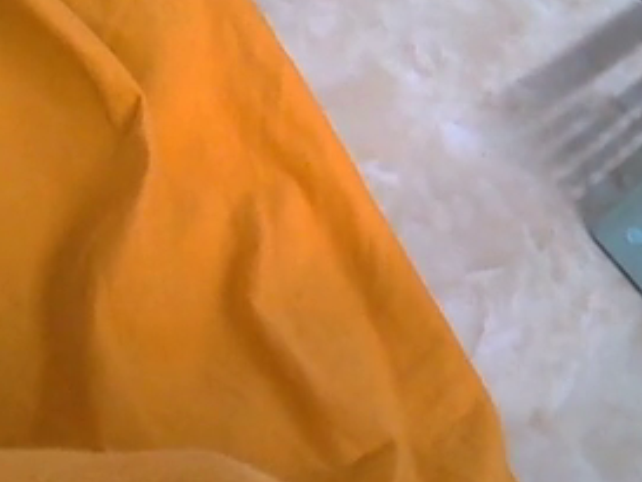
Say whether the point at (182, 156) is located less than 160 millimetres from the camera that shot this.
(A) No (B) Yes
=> A
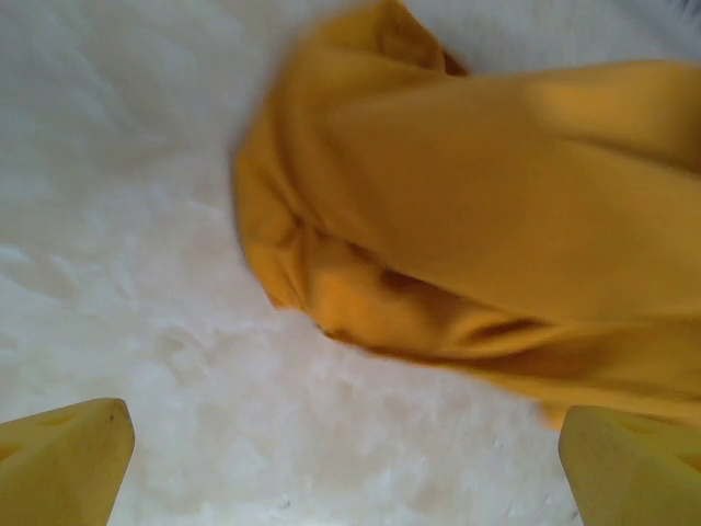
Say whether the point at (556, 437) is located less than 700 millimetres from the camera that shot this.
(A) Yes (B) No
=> A
